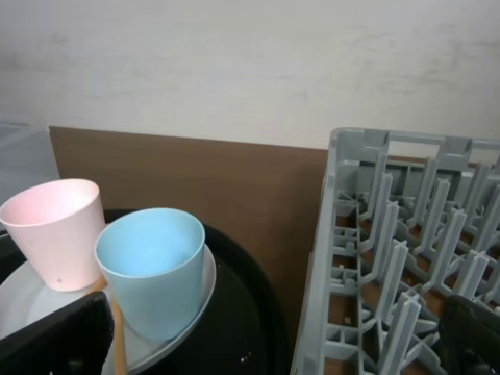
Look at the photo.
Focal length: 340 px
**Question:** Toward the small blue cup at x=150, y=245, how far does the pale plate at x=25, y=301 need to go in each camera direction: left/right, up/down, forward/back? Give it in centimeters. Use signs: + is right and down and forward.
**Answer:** [11.6, -5.3, -1.6]

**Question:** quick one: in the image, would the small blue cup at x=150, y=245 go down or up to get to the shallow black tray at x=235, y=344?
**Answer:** down

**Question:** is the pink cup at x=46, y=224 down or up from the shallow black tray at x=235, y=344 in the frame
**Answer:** up

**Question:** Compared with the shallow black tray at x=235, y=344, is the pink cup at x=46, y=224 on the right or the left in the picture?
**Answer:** left

